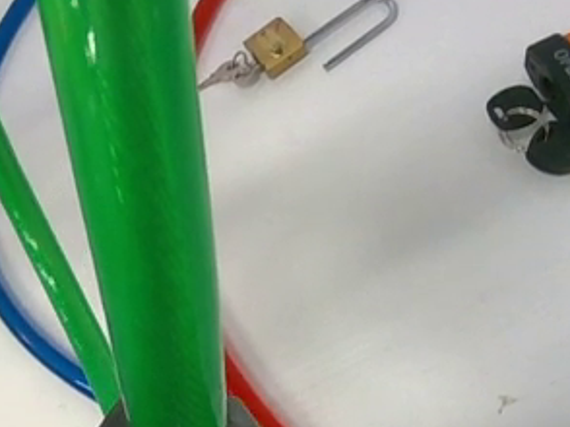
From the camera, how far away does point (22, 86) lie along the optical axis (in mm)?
520

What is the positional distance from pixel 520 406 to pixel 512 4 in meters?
0.217

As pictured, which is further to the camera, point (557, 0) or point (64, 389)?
point (557, 0)

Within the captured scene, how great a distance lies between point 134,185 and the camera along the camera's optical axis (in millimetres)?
69

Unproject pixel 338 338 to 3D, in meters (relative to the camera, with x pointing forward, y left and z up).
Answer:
(0.366, -0.025, -0.060)

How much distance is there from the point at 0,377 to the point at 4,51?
0.817ft

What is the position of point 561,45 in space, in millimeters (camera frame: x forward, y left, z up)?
(384, -127, 76)

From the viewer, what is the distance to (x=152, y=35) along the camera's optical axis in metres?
0.064

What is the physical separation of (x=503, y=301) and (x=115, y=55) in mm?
316

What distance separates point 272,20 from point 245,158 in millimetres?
96

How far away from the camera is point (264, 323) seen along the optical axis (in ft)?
1.249

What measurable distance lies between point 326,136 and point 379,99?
0.034 m

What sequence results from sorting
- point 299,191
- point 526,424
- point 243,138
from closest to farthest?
point 526,424 < point 299,191 < point 243,138

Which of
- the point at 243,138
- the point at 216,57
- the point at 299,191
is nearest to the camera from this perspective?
the point at 299,191

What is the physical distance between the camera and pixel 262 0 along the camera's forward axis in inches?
19.24

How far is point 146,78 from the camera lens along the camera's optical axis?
0.213ft

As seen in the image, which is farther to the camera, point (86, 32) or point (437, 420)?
point (437, 420)

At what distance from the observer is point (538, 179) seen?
37.9 cm

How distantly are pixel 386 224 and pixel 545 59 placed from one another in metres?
0.104

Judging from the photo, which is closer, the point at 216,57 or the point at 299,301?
the point at 299,301

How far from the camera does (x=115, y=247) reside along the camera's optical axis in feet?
0.239

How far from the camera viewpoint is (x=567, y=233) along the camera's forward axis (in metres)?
0.362

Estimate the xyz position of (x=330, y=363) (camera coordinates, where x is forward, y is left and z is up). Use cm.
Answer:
(36.1, -2.1, -7.1)
